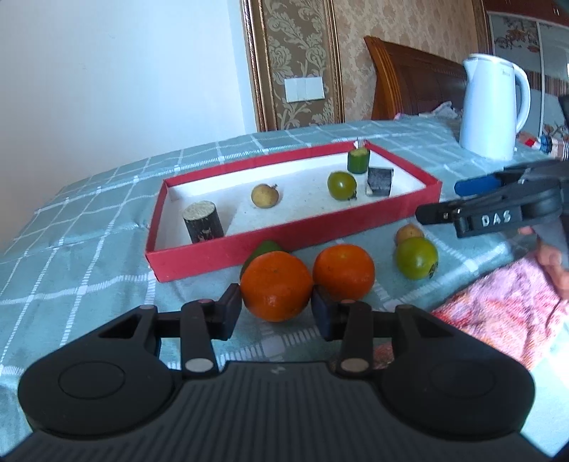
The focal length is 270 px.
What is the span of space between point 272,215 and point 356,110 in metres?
1.06

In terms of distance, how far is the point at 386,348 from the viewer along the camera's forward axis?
5.07 inches

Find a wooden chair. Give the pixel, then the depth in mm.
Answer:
[409, 89], 1094 mm

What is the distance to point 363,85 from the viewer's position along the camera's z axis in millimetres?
1090

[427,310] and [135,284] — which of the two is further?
[135,284]

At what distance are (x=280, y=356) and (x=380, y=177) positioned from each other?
9.15 inches

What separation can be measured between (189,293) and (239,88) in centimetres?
84.9

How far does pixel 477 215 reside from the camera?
0.14 metres

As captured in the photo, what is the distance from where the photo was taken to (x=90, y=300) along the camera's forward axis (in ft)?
0.66

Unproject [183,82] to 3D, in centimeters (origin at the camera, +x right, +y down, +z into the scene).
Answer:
(-31.3, -47.4, 75.4)

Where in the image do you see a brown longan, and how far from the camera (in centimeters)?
(264, 195), 29.6 centimeters

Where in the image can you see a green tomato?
(416, 257)

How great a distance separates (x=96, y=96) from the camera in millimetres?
625

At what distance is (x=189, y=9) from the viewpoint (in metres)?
0.64

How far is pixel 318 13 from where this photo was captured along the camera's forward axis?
781 mm

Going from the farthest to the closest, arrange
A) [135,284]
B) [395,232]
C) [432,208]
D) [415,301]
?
[395,232] → [135,284] → [432,208] → [415,301]

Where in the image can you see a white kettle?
[492,106]

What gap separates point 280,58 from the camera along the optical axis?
2.613 feet

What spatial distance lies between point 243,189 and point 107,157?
65.9 cm

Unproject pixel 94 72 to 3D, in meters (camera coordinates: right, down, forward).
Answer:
(-0.580, -0.484, 0.584)

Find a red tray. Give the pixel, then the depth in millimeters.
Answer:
(227, 254), 218 millimeters

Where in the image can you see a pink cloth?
(505,312)

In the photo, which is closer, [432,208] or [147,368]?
[147,368]
